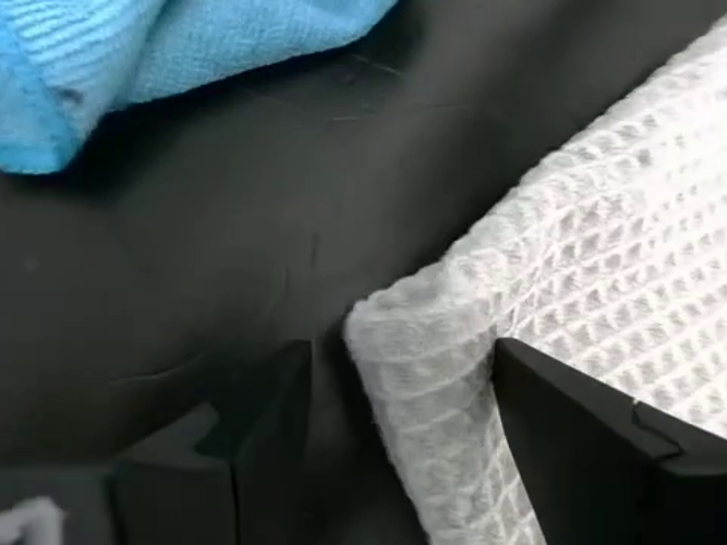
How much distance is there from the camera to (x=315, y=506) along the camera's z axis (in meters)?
0.11

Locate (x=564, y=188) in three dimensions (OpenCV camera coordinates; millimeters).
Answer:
(48, -20, 117)

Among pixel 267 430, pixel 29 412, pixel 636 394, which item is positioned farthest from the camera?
pixel 636 394

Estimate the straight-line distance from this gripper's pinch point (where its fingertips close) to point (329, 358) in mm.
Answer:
17

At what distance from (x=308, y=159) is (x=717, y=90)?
0.11 m

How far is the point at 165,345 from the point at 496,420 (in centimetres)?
7.3

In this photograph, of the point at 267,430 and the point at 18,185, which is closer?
the point at 267,430

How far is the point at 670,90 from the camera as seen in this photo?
13.2 cm

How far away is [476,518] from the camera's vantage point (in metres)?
0.10

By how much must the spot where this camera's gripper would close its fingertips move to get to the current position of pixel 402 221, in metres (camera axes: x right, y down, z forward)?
(0.001, -0.032, 0.014)

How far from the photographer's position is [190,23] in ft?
0.32

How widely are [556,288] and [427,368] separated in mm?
40

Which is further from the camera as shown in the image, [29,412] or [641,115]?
[641,115]

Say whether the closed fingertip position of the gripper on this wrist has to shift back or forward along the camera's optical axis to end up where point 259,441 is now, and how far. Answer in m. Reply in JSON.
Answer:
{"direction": "back", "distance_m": 0.043}

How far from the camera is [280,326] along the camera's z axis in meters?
0.11

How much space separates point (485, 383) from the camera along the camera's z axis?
104 millimetres

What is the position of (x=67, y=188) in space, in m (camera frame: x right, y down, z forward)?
(-0.065, -0.018, 0.105)

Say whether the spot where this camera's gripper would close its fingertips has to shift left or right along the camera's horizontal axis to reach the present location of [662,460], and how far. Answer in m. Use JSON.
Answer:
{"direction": "right", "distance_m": 0.027}

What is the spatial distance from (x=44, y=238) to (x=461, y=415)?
0.314ft

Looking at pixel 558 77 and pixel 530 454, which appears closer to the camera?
pixel 530 454

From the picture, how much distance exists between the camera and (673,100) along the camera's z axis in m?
0.13

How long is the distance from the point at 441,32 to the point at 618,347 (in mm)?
96

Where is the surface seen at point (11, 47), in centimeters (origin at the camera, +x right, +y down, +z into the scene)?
(-6.0, -3.9, 8.2)

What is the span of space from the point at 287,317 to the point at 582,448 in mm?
66

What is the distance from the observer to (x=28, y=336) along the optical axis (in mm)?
98

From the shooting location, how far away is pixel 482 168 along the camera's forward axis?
132 mm

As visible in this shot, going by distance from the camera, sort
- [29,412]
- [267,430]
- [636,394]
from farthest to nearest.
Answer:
[636,394] → [29,412] → [267,430]
